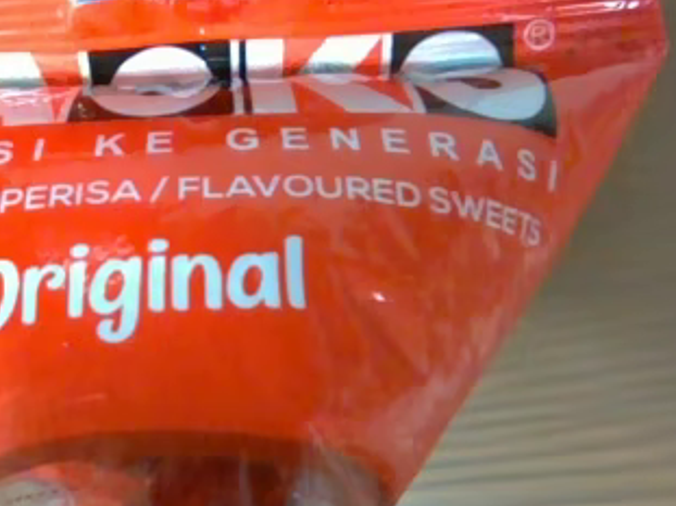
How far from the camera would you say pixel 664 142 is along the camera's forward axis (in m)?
0.236

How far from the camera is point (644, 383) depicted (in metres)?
0.228

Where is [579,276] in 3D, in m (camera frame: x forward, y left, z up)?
(0.233, -0.072, -0.008)

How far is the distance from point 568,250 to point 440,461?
0.249 feet

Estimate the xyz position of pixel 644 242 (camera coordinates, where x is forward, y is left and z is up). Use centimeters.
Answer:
(23.3, -9.0, 0.3)

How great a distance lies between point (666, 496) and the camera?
0.733 ft

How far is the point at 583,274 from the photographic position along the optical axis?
0.763 feet

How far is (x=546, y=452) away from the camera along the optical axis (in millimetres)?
227

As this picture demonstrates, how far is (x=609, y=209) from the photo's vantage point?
23.4cm

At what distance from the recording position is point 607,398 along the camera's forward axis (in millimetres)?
228

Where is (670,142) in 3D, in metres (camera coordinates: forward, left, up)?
(0.236, -0.097, 0.033)

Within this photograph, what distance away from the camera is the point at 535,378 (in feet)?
0.754

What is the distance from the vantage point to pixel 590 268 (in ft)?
0.763
